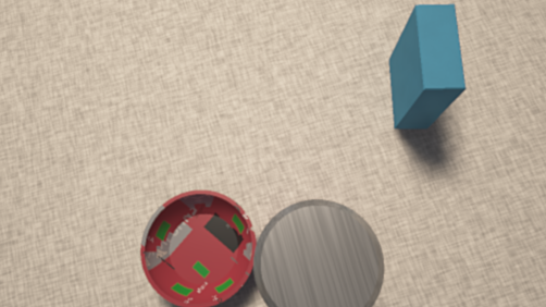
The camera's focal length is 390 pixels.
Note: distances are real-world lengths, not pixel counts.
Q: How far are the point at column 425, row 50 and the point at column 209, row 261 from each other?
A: about 224 mm
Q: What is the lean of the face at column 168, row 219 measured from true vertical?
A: about 35°
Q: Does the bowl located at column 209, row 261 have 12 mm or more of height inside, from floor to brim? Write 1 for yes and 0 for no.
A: 1
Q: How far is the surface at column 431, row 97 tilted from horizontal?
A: about 90°
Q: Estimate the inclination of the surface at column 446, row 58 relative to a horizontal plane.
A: about 0°
